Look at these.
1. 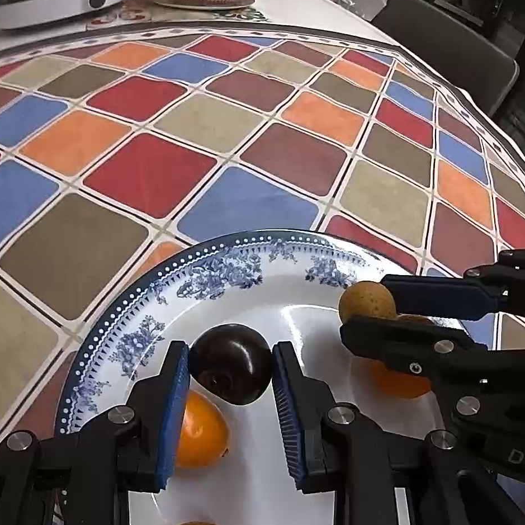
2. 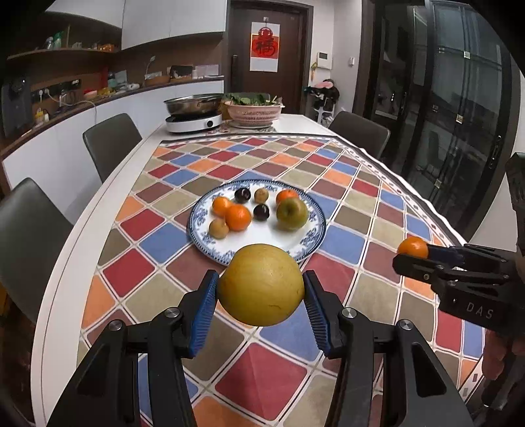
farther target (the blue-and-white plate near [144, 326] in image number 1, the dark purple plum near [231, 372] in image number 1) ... the blue-and-white plate
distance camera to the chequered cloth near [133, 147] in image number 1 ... 23.0 centimeters
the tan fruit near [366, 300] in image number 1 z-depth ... 13.6 centimeters
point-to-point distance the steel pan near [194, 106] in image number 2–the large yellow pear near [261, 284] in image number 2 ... 78.0 centimeters
